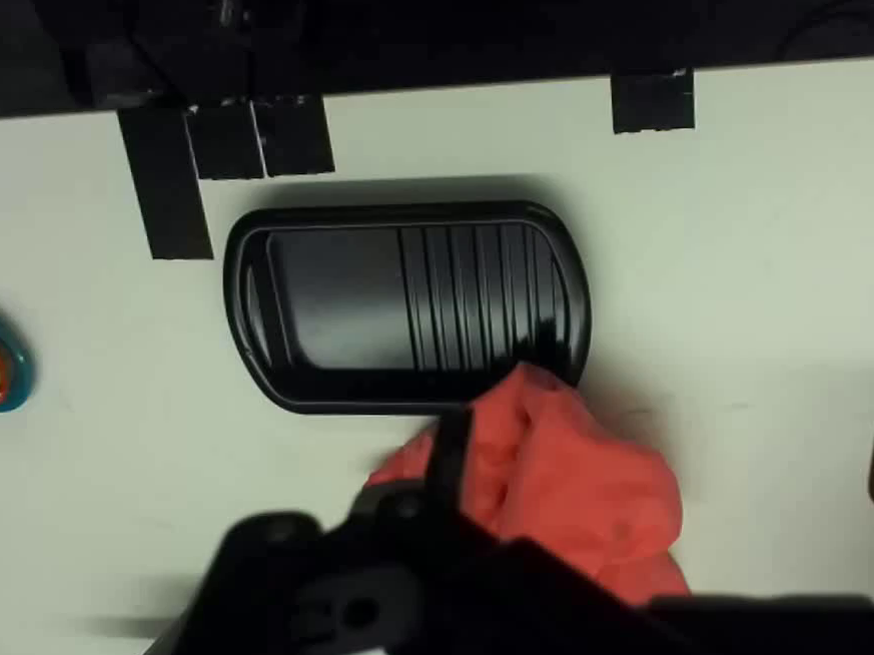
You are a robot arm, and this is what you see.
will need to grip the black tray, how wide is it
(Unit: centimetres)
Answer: roughly 15.0 cm
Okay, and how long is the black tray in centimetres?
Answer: roughly 25.7 cm
